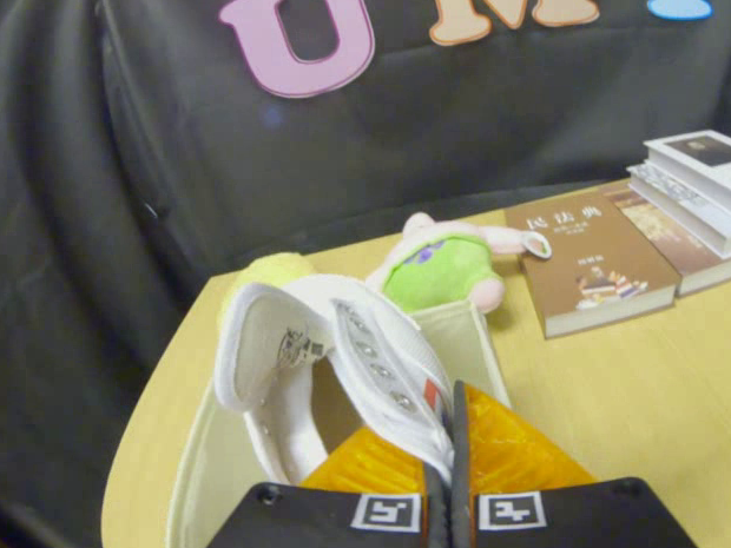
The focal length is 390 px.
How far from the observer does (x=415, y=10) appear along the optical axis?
1.821 ft

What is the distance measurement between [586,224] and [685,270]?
18.0 centimetres

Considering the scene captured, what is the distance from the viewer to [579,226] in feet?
1.61

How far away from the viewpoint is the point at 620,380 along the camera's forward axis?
12.26 inches

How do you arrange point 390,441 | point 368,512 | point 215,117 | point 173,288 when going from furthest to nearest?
point 173,288 → point 215,117 → point 390,441 → point 368,512

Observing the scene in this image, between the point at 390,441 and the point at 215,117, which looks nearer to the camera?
the point at 390,441

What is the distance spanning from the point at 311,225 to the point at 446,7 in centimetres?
61.6

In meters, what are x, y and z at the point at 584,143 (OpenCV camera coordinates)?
(0.462, -0.323, 0.690)

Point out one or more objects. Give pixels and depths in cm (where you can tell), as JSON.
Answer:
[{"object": "green plush toy", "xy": [441, 268], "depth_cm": 40.7}, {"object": "white shoe", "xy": [300, 350]}, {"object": "storage box", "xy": [189, 475], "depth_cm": 18.9}, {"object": "brown book", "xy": [588, 268], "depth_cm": 41.1}]

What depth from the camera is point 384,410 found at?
0.11 metres

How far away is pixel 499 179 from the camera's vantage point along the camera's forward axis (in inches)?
30.82

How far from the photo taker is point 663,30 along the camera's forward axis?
0.47 m

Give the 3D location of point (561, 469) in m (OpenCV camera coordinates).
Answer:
(0.047, 0.061, 0.080)

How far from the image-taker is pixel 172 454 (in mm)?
446

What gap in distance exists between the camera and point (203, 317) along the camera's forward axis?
0.70m

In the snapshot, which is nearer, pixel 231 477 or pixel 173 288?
pixel 231 477

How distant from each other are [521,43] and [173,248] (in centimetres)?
92.4

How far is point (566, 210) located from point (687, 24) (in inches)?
24.73
